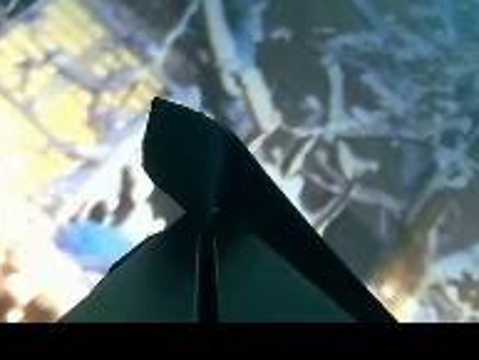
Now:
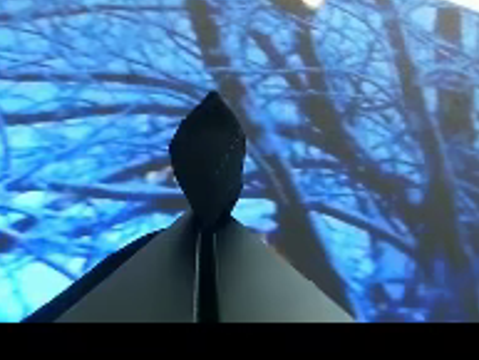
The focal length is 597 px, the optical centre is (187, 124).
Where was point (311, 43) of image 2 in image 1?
out of view
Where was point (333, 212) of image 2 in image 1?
out of view
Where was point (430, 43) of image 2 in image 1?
out of view
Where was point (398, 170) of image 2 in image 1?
out of view
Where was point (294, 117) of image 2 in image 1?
out of view
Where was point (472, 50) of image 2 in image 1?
out of view
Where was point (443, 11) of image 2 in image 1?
out of view
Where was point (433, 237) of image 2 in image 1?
out of view
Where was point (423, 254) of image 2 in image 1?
out of view
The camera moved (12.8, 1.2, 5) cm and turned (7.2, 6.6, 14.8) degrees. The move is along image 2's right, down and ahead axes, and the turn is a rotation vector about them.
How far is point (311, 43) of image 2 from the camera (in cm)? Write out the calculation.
In image 1: out of view, so can't triangulate
Estimated depth ≈ 48.4 cm
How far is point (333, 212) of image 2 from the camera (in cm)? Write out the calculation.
In image 1: out of view, so can't triangulate
Estimated depth ≈ 38.5 cm
